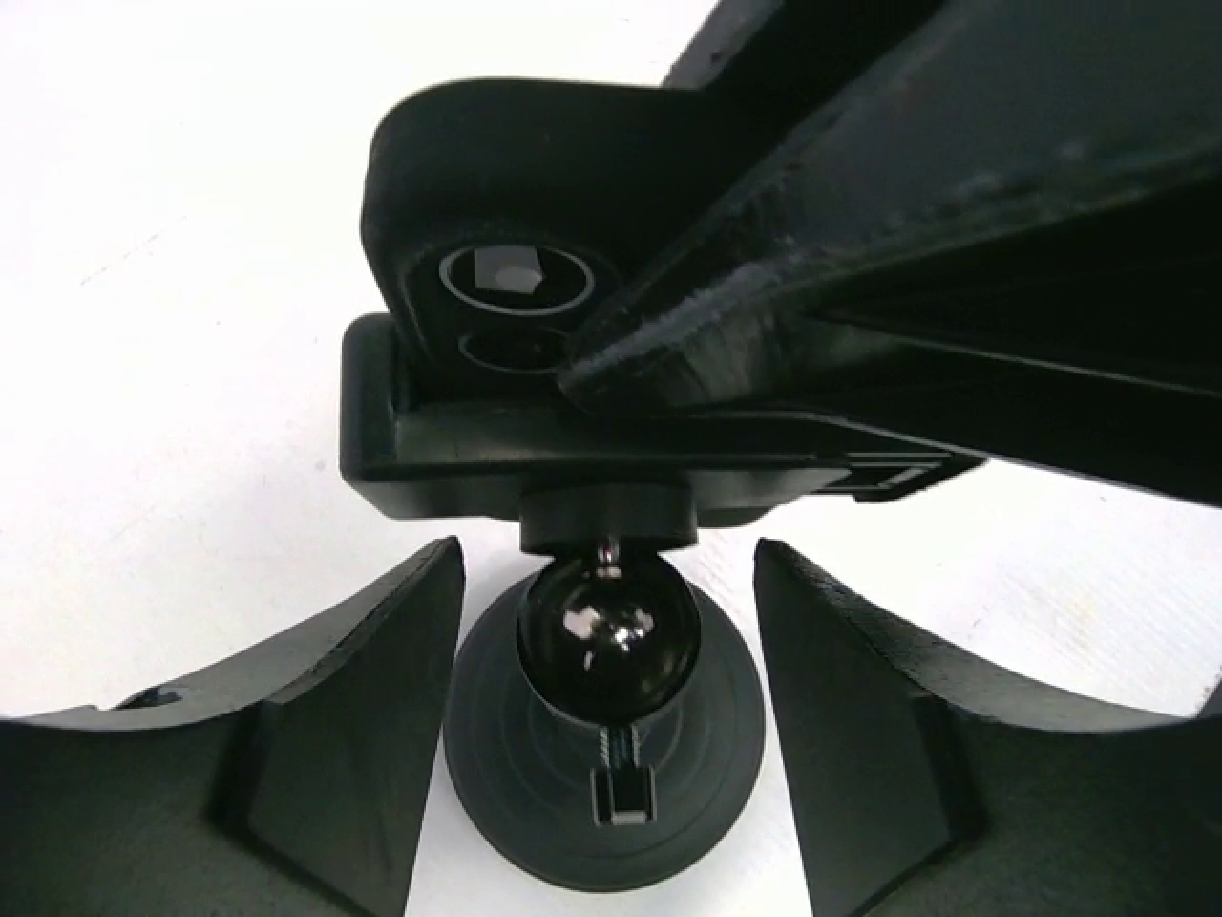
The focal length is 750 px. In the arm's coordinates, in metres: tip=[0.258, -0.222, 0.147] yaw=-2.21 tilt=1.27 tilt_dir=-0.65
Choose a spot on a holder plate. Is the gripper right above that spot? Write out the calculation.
Holder plate: pixel (631, 461)
Spot straight below the gripper: (607, 556)
Gap right in the image ≈ 0.001 m
Gap up in the image ≈ 0.000 m
Image right, in the arm's axes = (cos(yaw), sin(yaw)) = (cos(-2.21), sin(-2.21)) = (-0.597, -0.803)
Image up, in the arm's axes = (-sin(yaw), cos(yaw)) = (0.803, -0.597)
Move = gap right × image right + gap up × image up = 0.001 × (-0.597, -0.803) + 0.000 × (0.803, -0.597) = (-0.001, -0.001) m
Target = tip + move = (0.258, -0.222) + (-0.001, -0.001) = (0.257, -0.223) m
Length of the move = √((-0.001)² + (-0.001)²) = 0.001 m
Lined up (within 0.02 m)? 0.001 < 0.02, so yes
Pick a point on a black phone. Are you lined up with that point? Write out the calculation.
Black phone: pixel (501, 191)
Spot straight below the gripper: (607, 556)
Gap right in the image ≈ -0.013 m
Gap up in the image ≈ 0.009 m
Image right, in the arm's axes = (cos(yaw), sin(yaw)) = (cos(-2.21), sin(-2.21)) = (-0.597, -0.803)
Image up, in the arm's axes = (-sin(yaw), cos(yaw)) = (0.803, -0.597)
Move = gap right × image right + gap up × image up = -0.013 × (-0.597, -0.803) + 0.009 × (0.803, -0.597) = (0.015, 0.005) m
Target = tip + move = (0.258, -0.222) + (0.015, 0.005) = (0.273, -0.217) m
Length of the move = √(0.015² + 0.005²) = 0.016 m
Lined up (within 0.02 m)? 0.016 < 0.02, so yes
